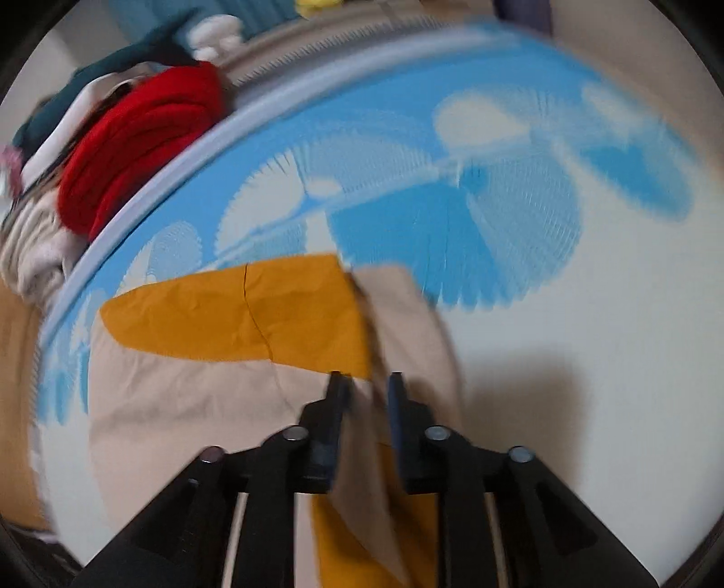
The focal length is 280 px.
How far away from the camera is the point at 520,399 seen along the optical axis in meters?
0.149

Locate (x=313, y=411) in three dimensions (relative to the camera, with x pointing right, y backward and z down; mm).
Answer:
(-18, -93, 37)

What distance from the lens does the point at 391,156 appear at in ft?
0.895

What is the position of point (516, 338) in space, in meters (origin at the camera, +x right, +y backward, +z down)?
(0.101, -0.165, 0.021)

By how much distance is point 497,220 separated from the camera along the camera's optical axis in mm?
204

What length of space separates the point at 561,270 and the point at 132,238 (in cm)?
68.0

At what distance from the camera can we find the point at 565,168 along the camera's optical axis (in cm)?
20.8

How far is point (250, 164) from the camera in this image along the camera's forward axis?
0.356m

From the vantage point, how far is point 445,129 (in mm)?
274

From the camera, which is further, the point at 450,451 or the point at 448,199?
the point at 448,199

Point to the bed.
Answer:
(566, 362)

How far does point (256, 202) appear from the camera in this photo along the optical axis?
0.994 feet

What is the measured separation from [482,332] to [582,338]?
0.077m

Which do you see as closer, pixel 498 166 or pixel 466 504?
pixel 466 504

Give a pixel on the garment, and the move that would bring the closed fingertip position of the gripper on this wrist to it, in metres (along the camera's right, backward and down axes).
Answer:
(217, 407), offset (-0.095, -0.026, 0.028)

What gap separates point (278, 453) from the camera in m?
0.068

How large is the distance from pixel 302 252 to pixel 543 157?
0.270 m

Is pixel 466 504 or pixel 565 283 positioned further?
pixel 565 283

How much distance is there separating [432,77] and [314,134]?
0.247 metres
